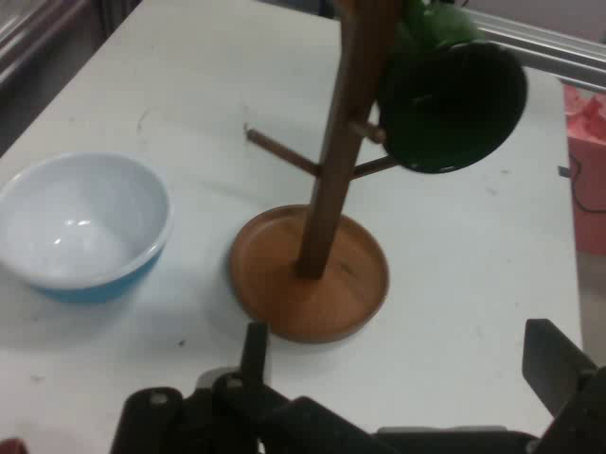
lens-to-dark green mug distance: 38.0 centimeters
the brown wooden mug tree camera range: 51.6 centimeters
